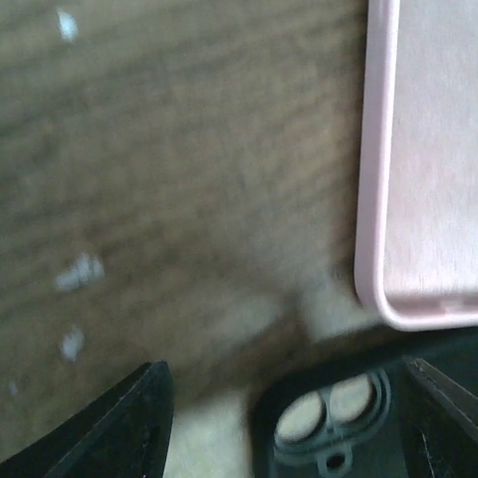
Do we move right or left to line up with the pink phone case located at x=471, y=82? Right
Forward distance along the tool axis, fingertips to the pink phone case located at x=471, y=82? Around 6.1 centimetres
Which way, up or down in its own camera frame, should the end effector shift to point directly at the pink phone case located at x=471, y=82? Up
